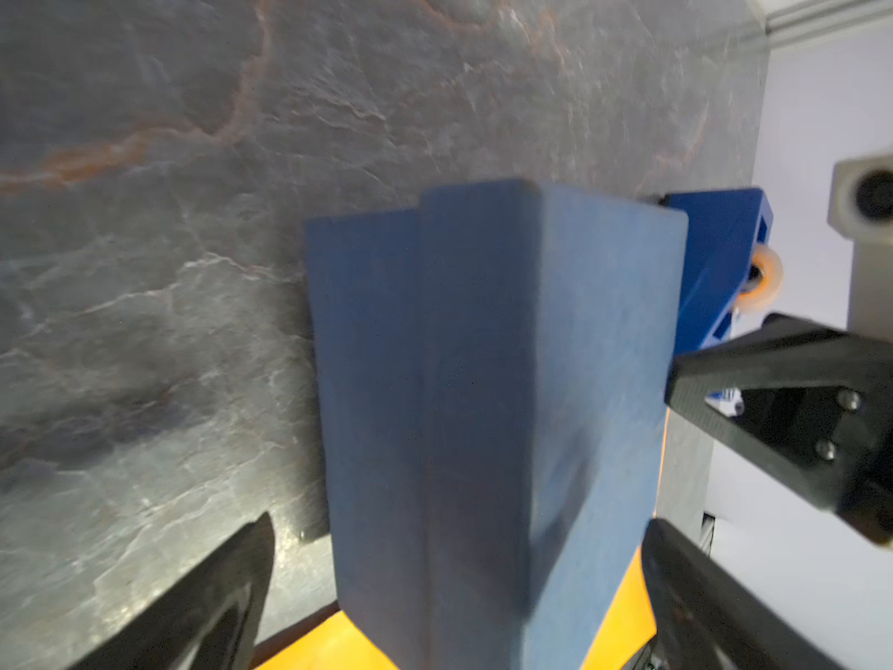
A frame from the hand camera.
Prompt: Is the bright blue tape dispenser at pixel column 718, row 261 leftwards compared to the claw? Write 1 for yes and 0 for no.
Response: 0

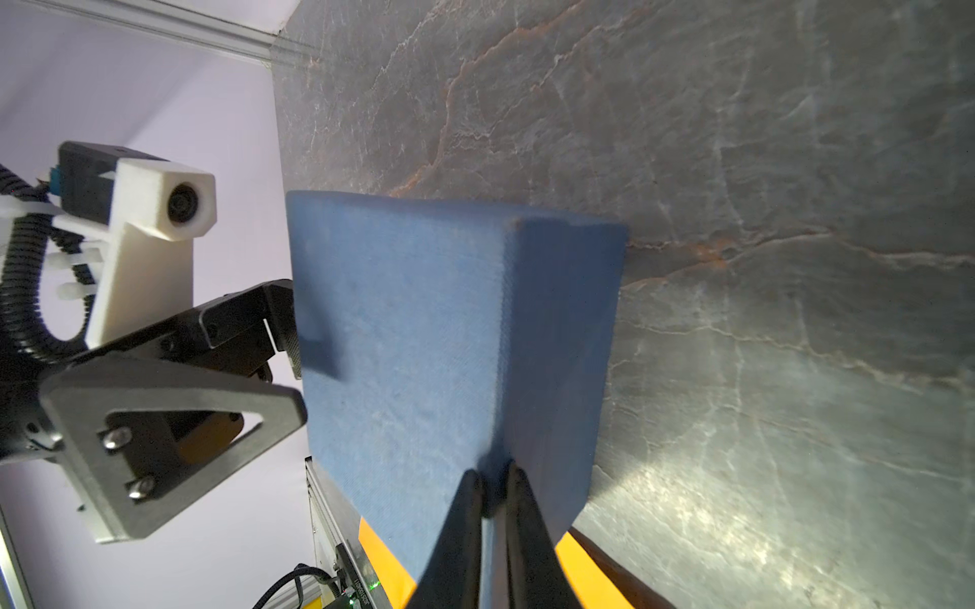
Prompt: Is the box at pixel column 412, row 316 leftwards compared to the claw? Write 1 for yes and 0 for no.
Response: 1

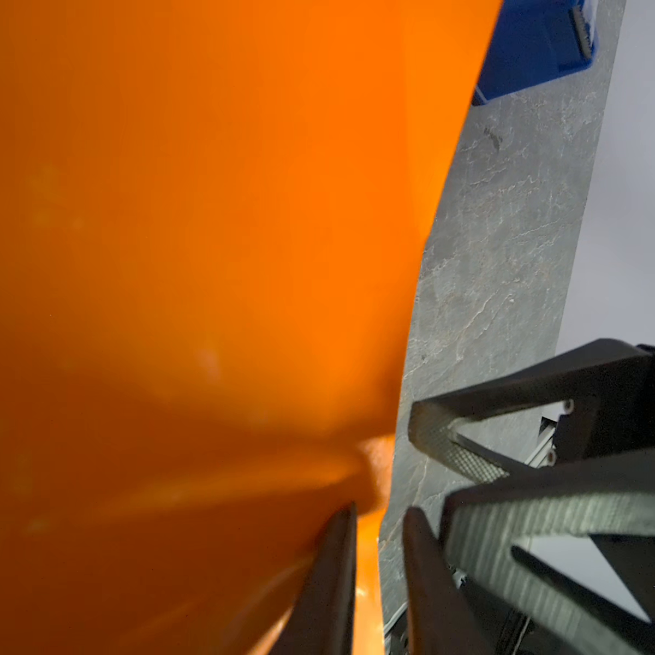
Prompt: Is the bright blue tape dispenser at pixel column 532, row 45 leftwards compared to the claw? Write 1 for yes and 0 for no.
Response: 0

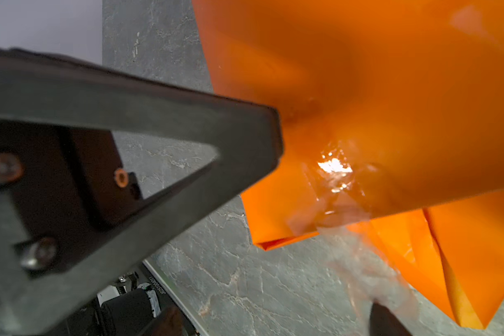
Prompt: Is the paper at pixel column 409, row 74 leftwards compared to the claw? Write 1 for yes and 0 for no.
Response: 0

